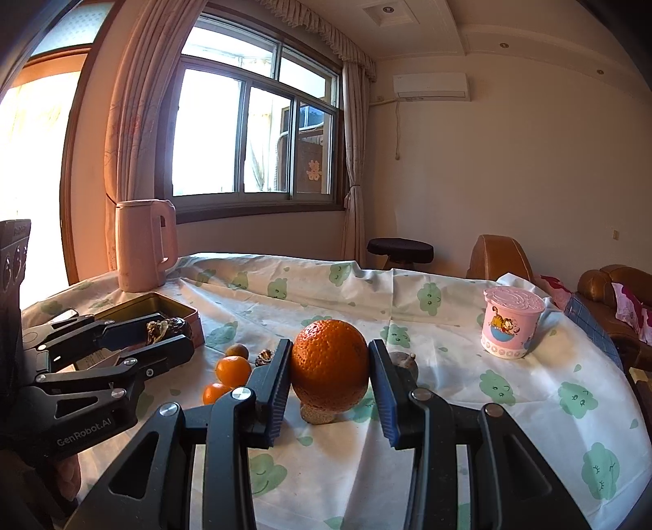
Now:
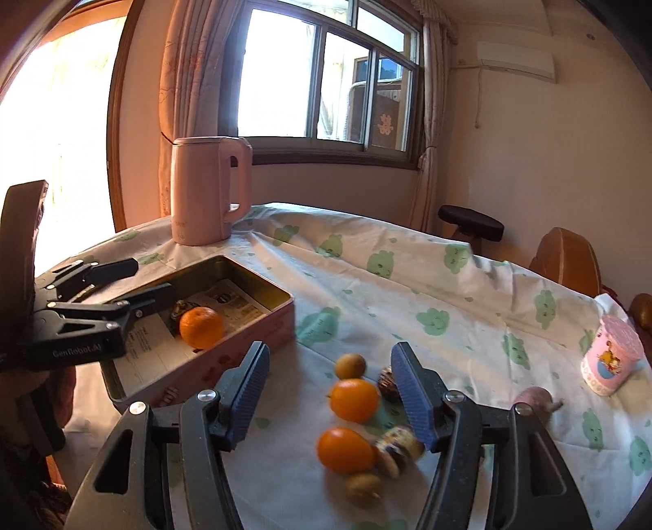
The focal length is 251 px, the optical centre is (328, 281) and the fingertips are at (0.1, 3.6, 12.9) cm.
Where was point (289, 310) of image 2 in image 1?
[194, 320]
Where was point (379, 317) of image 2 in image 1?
[269, 325]
